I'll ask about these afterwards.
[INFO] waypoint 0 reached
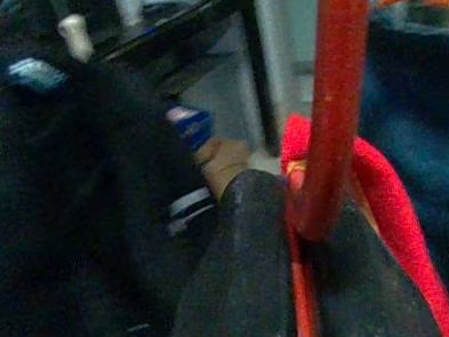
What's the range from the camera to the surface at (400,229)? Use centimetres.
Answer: 10.0 centimeters
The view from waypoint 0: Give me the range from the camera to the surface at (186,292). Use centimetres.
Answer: 6.9 centimeters
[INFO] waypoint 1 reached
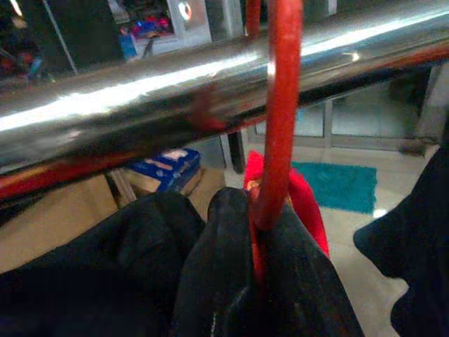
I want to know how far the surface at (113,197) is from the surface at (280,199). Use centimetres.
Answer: 88.1 centimeters
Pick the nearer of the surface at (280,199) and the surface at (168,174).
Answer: The surface at (280,199)
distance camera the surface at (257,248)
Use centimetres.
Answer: 6.7 centimeters
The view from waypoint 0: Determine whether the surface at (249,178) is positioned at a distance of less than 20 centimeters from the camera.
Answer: Yes
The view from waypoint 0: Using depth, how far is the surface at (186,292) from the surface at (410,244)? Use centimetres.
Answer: 5.3 centimeters
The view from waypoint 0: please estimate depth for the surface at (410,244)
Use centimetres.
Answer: 9.8 centimeters
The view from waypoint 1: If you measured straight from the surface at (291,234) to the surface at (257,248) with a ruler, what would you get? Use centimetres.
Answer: 0.9 centimeters
